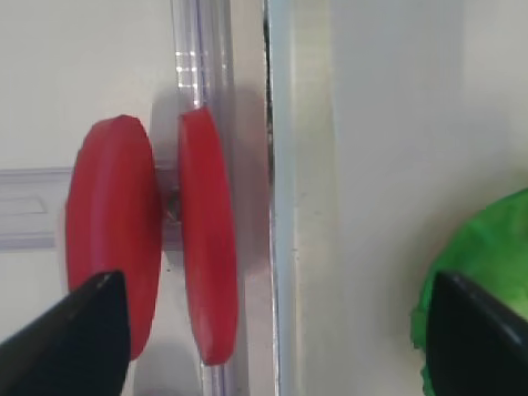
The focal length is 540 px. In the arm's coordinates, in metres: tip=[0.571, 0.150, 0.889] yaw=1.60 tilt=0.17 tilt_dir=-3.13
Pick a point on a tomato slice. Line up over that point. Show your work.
Tomato slice: pixel (207, 216)
Spot straight below the gripper: (273, 183)
Gap right in the picture ~ -0.019 m
Gap up in the picture ~ 0.010 m, ignoring height (the point only appears below the landing spot because of the viewpoint)
Picture right, in the arm's axes = (cos(yaw), sin(yaw)) = (cos(1.60), sin(1.60)) = (-0.029, 1.000)
Picture up, in the arm's axes = (-sin(yaw), cos(yaw)) = (-1.000, -0.029)
Move = gap right * picture right + gap up * picture up = -0.019 * (-0.029, 1.000) + 0.010 * (-1.000, -0.029) = (-0.009, -0.019) m
New position = tip + move = (0.571, 0.150) + (-0.009, -0.019) = (0.562, 0.131) m
Distance to move = sqrt((-0.009)**2 + (-0.019)**2) = 0.021 m
Lined up before moving (within 0.02 m)? 0.021 >= 0.02, so no
